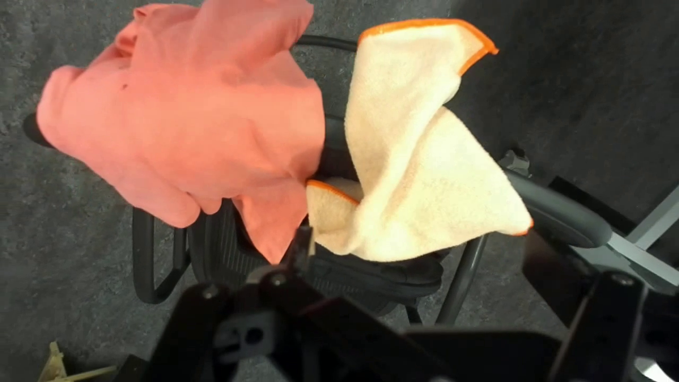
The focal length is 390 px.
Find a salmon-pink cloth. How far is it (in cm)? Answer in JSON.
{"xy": [196, 116], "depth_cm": 24.1}
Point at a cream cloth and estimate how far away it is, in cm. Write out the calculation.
Location: (419, 164)
Opposite edges: (381, 25), (427, 253)
Size in the image = √((427 − 381)² + (253 − 25)²) = 233 px
Physical size ≈ 16.9 cm
Distance from the camera = focal length × physical size / size in the image = 390 × 16.9 / 233 = 28.3 cm
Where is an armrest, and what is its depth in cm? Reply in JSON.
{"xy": [563, 207], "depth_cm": 30.5}
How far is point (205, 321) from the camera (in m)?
0.10
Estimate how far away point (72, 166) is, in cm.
132.2
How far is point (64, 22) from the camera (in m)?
1.14
